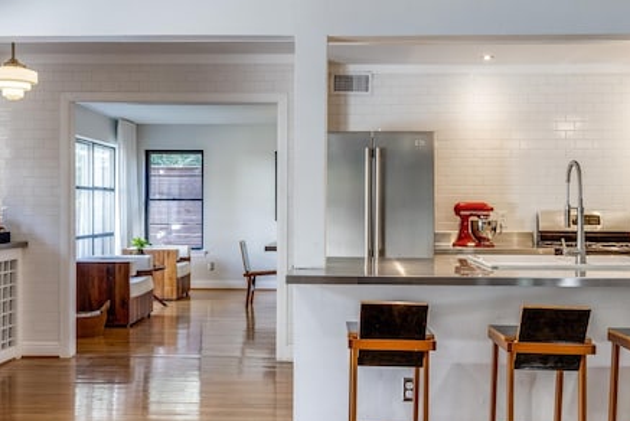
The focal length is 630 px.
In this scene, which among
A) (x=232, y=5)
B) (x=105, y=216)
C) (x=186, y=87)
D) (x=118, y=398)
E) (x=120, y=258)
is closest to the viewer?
(x=232, y=5)

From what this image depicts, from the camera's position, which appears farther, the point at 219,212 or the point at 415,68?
the point at 219,212

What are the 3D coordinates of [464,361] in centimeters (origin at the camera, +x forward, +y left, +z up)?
(310, -74, -74)

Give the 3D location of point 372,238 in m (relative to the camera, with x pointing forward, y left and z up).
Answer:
(4.85, -0.44, -0.22)

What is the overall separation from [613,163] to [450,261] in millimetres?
2735

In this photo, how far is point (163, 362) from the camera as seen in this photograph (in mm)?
5166

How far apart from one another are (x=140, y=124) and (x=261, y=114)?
7.36ft

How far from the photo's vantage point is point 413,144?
4.93 metres

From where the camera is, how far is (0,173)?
535cm

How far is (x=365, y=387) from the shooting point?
3125mm

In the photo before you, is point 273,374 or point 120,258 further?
point 120,258

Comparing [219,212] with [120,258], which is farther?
[219,212]

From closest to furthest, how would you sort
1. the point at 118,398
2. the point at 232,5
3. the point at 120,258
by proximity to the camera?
1. the point at 232,5
2. the point at 118,398
3. the point at 120,258

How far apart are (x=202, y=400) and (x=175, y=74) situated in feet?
8.77

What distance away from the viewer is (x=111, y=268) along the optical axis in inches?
252

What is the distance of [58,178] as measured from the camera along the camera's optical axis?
5.33m

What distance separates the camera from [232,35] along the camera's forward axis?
3.21 metres

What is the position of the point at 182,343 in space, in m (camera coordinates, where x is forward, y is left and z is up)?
(5.89, 1.24, -1.25)

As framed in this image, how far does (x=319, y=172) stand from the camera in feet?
10.5

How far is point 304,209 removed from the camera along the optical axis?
3.19 m

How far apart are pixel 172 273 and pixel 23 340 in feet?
10.8

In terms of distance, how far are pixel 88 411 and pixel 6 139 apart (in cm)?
266

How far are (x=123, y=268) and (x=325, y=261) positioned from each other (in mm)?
3781
